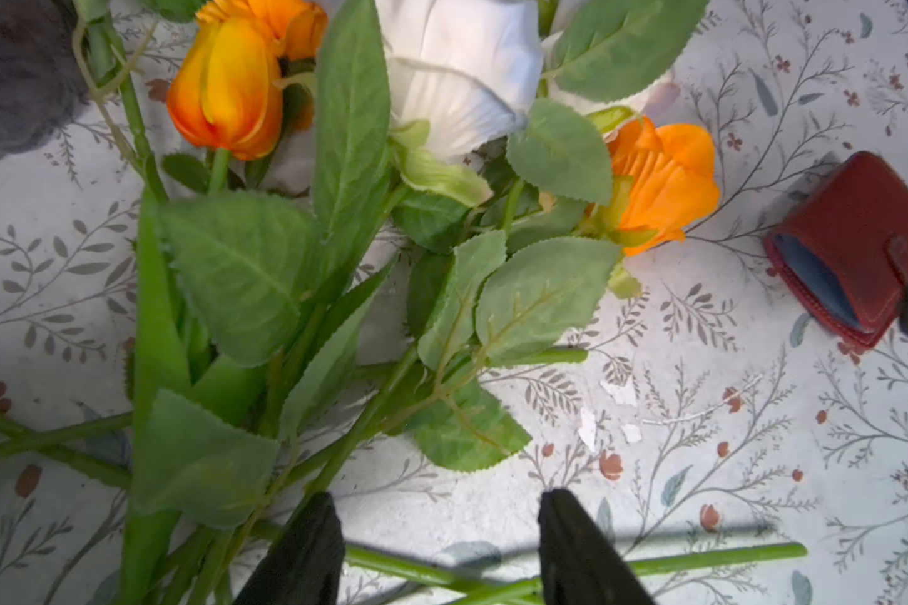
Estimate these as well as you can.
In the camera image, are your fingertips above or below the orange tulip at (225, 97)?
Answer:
Below.
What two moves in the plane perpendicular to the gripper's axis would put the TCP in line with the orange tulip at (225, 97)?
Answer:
6.4 cm to the left / 7.5 cm up.
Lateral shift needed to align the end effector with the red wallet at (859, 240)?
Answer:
23.6 cm to the right.
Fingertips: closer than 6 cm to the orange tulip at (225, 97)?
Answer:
No.
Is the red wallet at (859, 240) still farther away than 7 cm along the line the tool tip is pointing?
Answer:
Yes.
